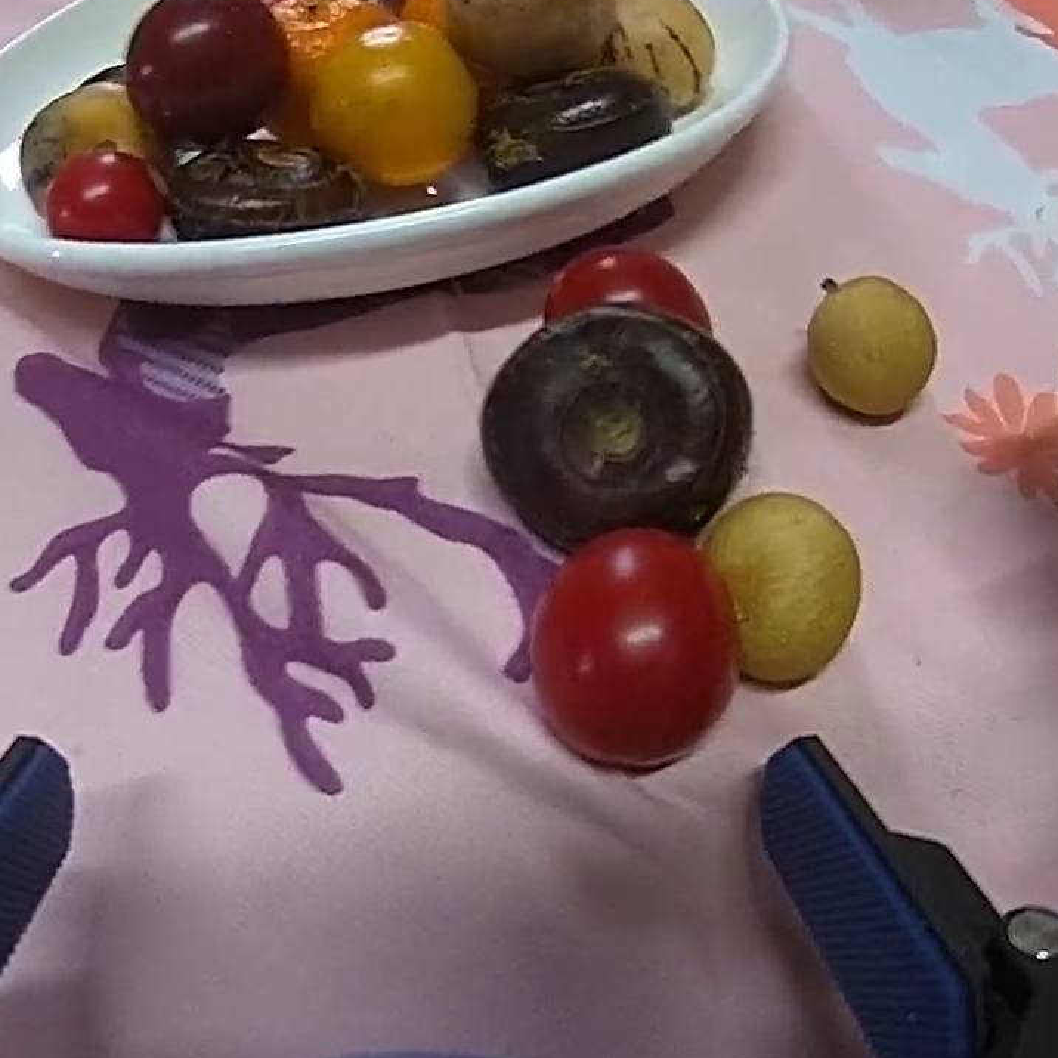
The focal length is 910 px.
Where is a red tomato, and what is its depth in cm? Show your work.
Location: (633, 644)
Opposite edges: (633, 529), (633, 772)
Span in the image = 772 - 529 = 243 px
True span: about 3.3 cm
Distance from the camera = focal length * true span / span in the image = 910 * 3.3 / 243 = 12.4 cm
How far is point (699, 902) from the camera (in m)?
0.111
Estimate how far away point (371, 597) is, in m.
0.142
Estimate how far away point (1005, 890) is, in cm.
10.1
